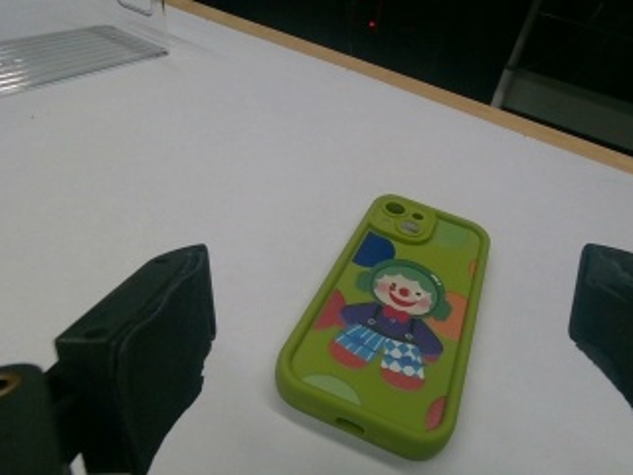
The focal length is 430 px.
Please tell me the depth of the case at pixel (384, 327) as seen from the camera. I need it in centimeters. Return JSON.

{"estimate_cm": 19.2}

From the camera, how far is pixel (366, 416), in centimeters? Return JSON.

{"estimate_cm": 16.0}

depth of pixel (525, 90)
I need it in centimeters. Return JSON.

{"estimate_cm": 157.2}

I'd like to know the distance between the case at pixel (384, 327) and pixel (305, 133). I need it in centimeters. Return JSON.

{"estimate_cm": 20.2}

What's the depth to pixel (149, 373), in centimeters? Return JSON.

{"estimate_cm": 6.7}

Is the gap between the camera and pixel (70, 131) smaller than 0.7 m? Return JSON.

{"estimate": true}

